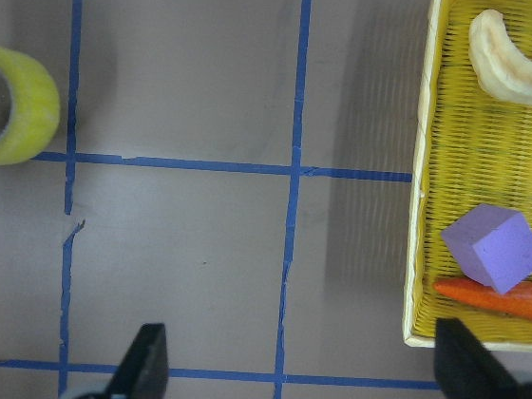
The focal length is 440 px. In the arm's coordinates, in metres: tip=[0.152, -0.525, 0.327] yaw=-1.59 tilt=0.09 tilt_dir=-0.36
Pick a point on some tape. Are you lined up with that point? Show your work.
Tape: at (31, 125)
Going straight down, the gripper lands at: (270, 221)
Error right in the image ≈ -0.212 m
Error up in the image ≈ 0.101 m
Image right, in the arm's axes = (cos(yaw), sin(yaw)) = (cos(-1.59), sin(-1.59)) = (-0.019, -1.000)
Image up, in the arm's axes = (-sin(yaw), cos(yaw)) = (1.000, -0.019)
Move = error right × image right + error up × image up = -0.212 × (-0.019, -1.000) + 0.101 × (1.000, -0.019) = (0.105, 0.210) m
New position = tip + move = (0.152, -0.525) + (0.105, 0.210) = (0.257, -0.315) m
Distance to move = √(0.105² + 0.210²) = 0.235 m
Lined up (within 0.02 m)? 0.235 ≥ 0.02, so no
